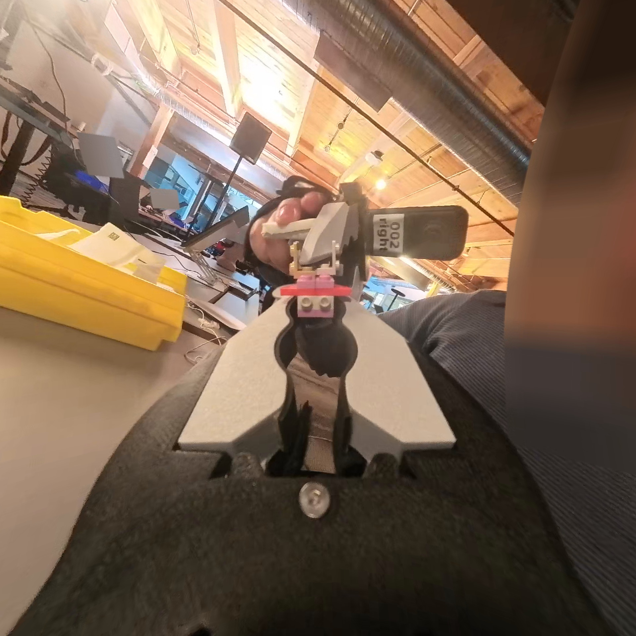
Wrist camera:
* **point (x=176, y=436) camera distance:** 0.06 metres.
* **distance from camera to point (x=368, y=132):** 4.08 metres.
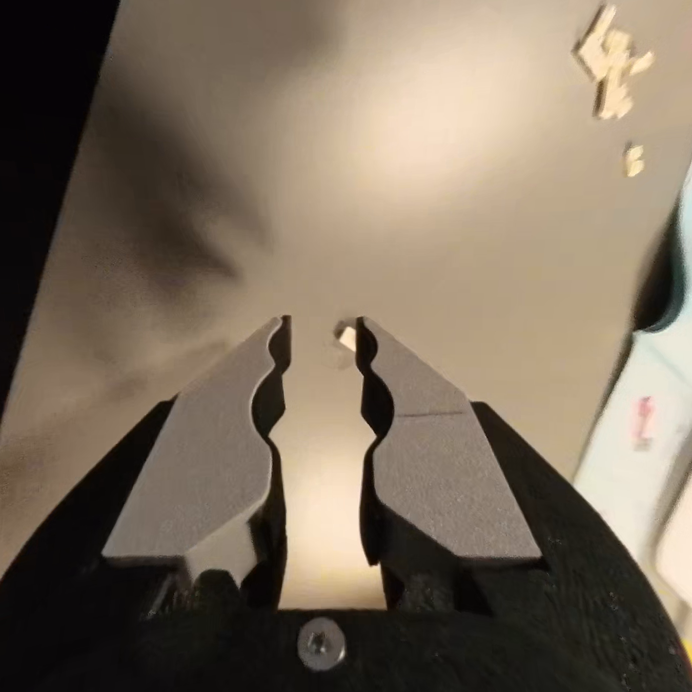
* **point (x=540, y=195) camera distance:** 0.24 metres.
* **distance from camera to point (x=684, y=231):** 0.32 metres.
